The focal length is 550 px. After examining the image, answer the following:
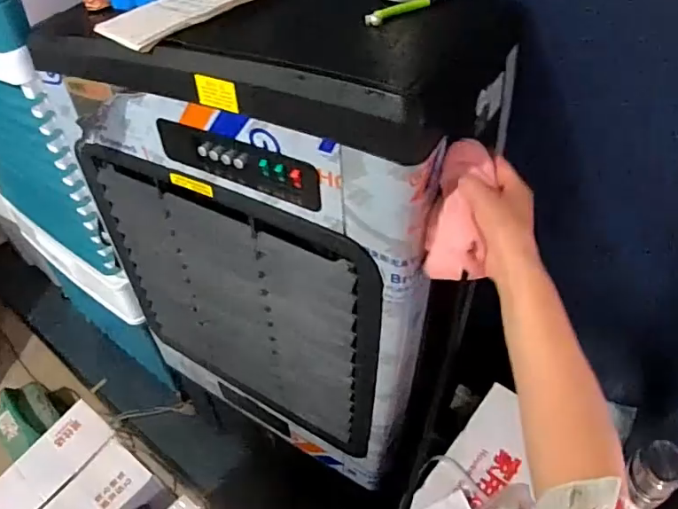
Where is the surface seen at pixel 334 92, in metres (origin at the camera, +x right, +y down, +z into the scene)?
(0.000, -0.139, 0.458)

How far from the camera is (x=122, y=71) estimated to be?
0.584 m

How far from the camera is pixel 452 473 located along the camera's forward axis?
0.799 m

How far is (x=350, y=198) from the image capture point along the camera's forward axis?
20.86 inches

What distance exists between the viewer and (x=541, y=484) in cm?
37.4

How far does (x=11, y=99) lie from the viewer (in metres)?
0.827

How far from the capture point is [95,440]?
32.23 inches

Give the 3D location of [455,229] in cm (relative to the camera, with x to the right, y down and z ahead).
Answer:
(11.2, -2.5, 51.6)

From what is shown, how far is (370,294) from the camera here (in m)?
0.621

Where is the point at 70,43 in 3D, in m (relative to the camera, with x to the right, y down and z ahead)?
(-0.332, -0.285, 0.610)

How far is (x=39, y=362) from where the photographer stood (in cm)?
170.9

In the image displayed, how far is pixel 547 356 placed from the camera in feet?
1.312

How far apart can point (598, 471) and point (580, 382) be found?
0.068 metres
